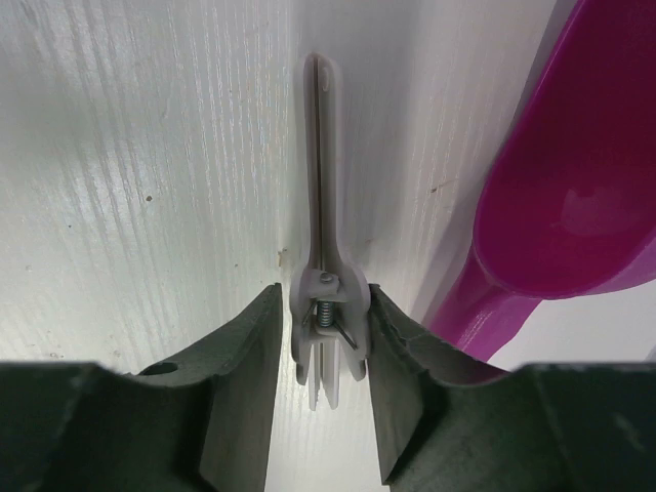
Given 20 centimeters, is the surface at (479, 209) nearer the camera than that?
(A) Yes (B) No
A
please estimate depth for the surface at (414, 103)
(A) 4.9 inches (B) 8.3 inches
A
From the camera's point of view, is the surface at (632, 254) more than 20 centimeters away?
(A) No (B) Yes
A
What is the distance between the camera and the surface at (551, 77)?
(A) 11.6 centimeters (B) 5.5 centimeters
A
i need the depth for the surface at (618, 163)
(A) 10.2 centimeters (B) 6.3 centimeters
A
